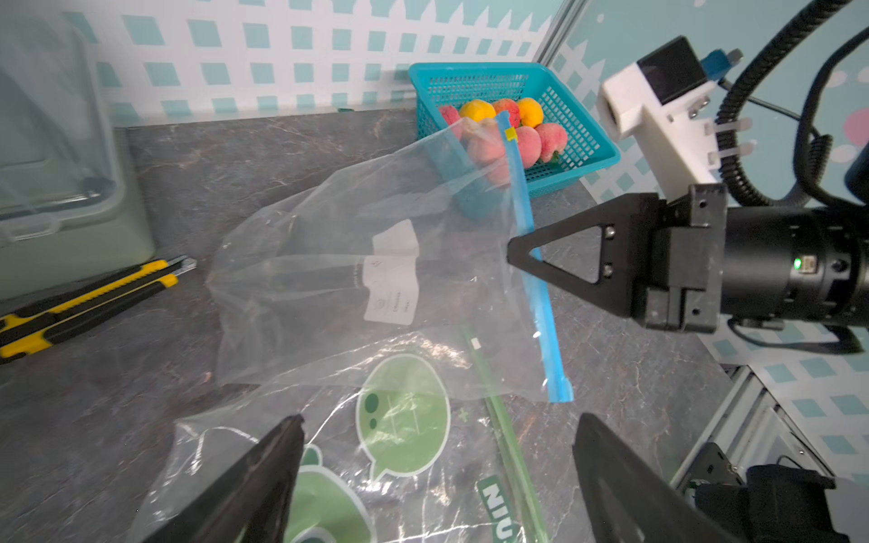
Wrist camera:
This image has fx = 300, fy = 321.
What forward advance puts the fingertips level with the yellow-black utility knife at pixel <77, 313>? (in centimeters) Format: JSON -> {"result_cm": 16.6}
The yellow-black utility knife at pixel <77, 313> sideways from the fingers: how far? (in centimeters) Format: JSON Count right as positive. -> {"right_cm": -33.0}
